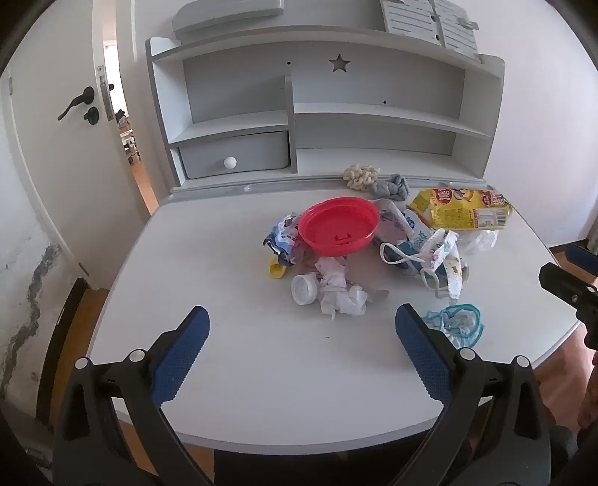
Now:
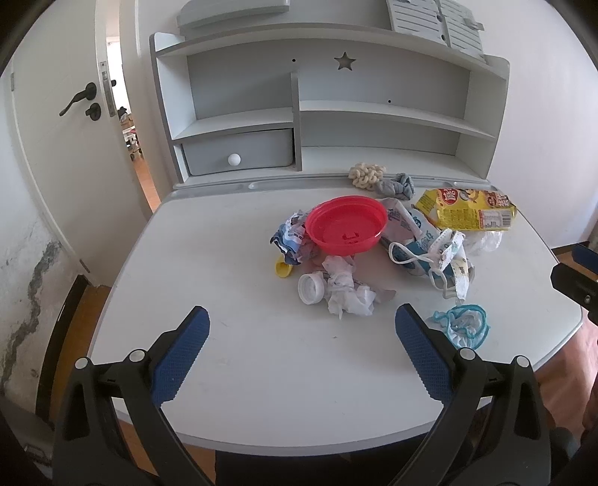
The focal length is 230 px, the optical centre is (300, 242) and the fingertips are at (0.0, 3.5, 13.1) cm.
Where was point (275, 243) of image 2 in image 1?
[268, 245]
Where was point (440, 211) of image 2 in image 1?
[434, 211]
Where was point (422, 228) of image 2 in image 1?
[415, 228]
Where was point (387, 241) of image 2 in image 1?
[380, 241]
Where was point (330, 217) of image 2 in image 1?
[322, 218]
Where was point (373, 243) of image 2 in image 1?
[365, 244]
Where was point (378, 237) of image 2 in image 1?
[370, 238]
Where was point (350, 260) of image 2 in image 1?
[343, 261]
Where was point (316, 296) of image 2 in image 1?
[308, 297]
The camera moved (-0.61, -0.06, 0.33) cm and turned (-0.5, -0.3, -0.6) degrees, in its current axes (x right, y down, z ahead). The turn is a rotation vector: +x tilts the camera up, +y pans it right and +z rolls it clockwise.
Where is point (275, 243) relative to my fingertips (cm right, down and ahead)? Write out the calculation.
Match in image 1: (268, 245)
Lens distortion: small
Corrected for the turn = (268, 245) rotated by (0.5, 0.3, 0.6) degrees = (269, 243)
Parallax in x = 269 − 275 = -6 px, too small to triangulate
Depth ≈ 21.9 cm
Right of the camera = (x − centre x) × depth / focal length = (275 − 300) × 21.9 / 230 = -2.4 cm
Down from the camera = (y − centre y) × depth / focal length = (243 − 242) × 21.9 / 230 = 0.1 cm
From the fingertips = (right, down, depth) − fingertips = (-2.4, 0.1, 21.9) − (0.0, 3.5, 13.1) = (-2.4, -3.4, 8.8) cm
If I closed now, would that point be between the fingertips? no
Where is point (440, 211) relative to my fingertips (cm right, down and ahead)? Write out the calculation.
Match in image 1: (434, 211)
Lens distortion: too large to triangulate
Depth ≈ 27.1 cm
Right of the camera ≈ 19.2 cm
Down from the camera ≈ -4.2 cm
From the fingertips = (right, down, depth) − fingertips = (19.2, -4.2, 27.1) − (0.0, 3.5, 13.1) = (19.2, -7.7, 14.0) cm
If I closed now, would that point be between the fingertips? no
